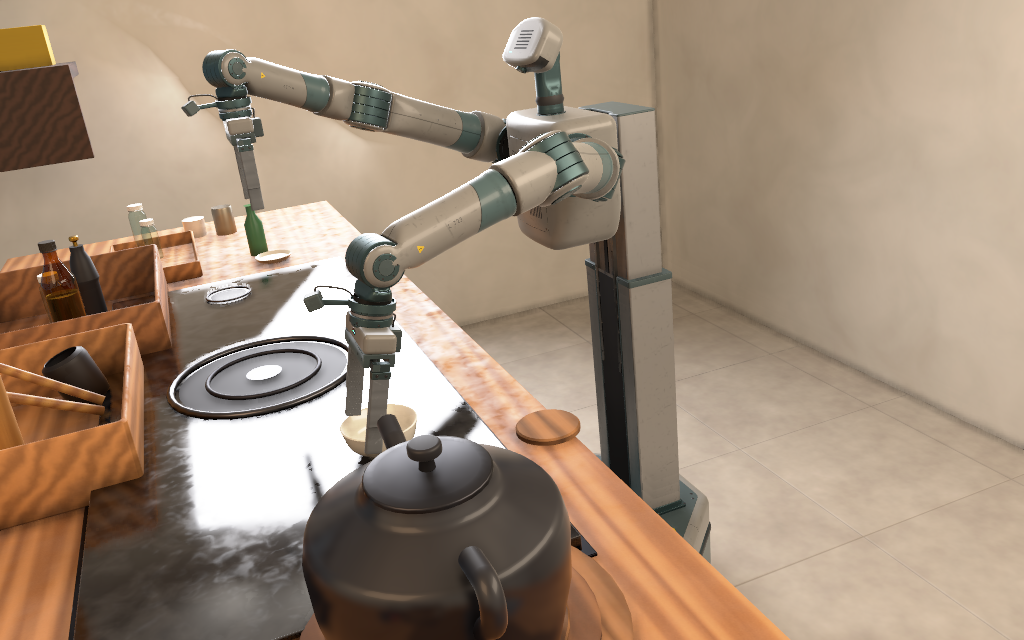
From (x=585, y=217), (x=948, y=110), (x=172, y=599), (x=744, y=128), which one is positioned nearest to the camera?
(x=172, y=599)

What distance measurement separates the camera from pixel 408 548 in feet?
2.65

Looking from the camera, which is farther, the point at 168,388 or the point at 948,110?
the point at 948,110

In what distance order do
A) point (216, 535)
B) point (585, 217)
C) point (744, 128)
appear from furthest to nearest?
point (744, 128) > point (585, 217) > point (216, 535)

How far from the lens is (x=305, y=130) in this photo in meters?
3.89

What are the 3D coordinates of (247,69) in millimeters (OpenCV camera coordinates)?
(-517, -490, 1670)

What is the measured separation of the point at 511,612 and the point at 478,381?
2.847 feet

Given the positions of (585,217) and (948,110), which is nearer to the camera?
(585,217)

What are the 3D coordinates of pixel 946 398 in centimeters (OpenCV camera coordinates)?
(159.6, 28.8, 313.8)

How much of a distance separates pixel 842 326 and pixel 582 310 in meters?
1.39

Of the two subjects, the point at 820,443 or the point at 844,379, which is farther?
the point at 844,379

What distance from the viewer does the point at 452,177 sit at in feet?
13.84

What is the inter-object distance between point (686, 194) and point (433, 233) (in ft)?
11.23

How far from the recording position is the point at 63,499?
52.89 inches

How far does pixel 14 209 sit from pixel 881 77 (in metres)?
3.45

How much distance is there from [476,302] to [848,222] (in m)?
1.89

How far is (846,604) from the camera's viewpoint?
2283 millimetres

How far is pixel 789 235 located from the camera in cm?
375.6

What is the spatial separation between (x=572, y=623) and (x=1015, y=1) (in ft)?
8.18

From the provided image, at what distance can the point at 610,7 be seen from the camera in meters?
4.26

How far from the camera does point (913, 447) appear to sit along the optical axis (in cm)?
296.1

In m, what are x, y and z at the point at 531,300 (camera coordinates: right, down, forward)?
(0.105, -0.105, 4.594)

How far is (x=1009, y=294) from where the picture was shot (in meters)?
2.79
